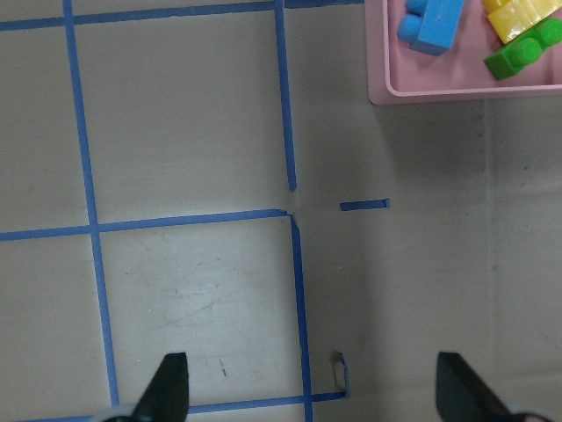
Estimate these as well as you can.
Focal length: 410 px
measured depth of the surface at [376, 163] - 19.3 in
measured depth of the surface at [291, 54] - 18.7 in
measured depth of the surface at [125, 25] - 18.4 in
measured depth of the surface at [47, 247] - 19.2 in
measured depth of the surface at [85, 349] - 19.7 in
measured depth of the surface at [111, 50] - 18.5 in
